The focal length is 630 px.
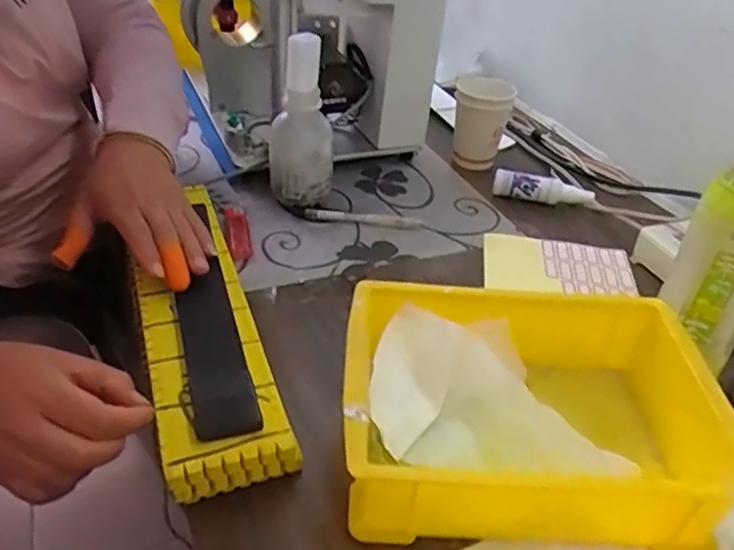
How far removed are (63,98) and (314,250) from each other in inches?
14.11

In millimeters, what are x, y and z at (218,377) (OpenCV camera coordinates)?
(-103, 71, 440)

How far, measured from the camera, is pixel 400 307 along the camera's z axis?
480 millimetres

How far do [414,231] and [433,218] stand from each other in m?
0.048

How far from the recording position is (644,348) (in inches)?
19.05

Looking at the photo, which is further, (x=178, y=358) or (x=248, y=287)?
(x=248, y=287)

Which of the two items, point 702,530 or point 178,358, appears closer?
point 702,530

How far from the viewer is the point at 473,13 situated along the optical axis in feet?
3.241

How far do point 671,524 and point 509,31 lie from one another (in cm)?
83.8

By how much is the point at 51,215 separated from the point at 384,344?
0.446m

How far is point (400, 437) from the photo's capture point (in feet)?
1.453

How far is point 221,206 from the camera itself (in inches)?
27.93

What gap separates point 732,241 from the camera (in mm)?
425

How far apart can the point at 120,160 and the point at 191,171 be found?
18.9 cm

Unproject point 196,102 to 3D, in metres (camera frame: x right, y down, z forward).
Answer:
(-0.267, -0.271, 0.990)

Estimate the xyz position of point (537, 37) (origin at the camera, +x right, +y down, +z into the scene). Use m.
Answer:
(0.275, -0.385, 1.022)

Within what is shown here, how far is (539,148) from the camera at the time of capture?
33.86 inches

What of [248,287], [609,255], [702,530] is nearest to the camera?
[702,530]

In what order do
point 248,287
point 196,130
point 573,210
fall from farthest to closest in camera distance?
point 196,130, point 573,210, point 248,287

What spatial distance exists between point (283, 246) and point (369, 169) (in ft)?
0.634

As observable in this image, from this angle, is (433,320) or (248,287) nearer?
(433,320)

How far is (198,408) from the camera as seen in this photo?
42.0 cm

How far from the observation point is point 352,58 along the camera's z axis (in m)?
0.761
